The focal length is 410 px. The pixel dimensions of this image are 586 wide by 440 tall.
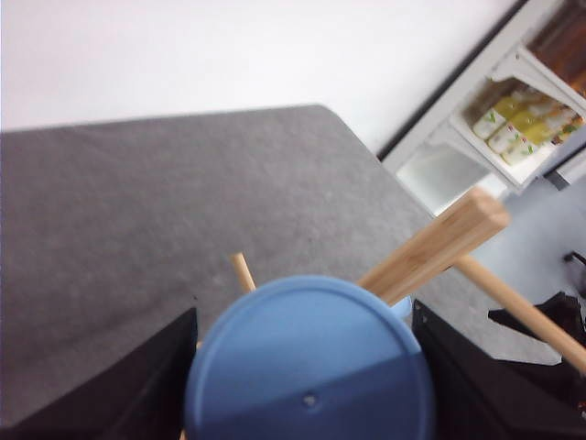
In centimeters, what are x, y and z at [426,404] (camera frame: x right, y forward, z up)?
(2.3, 8.1, -3.6)

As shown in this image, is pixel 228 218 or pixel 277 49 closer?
pixel 228 218

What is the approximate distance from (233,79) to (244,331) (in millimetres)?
665

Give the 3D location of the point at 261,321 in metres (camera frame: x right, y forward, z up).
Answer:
(-0.010, 0.093, -0.023)

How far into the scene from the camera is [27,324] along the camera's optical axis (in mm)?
383

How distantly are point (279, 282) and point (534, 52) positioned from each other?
1.52m

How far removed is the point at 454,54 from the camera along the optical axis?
1245 millimetres

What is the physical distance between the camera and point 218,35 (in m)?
0.60

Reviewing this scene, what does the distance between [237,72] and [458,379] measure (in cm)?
68.1

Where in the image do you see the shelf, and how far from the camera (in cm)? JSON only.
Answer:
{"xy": [508, 127], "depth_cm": 151.6}

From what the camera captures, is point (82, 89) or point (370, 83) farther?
point (370, 83)

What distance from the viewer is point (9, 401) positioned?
1.113 feet

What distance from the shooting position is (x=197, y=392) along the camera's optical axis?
0.284 ft

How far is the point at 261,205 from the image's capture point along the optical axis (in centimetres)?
65.9

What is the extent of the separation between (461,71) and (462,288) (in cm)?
87.8

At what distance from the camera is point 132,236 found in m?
0.50

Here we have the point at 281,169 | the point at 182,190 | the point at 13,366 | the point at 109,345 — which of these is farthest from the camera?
the point at 281,169

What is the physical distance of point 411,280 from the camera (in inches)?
9.22
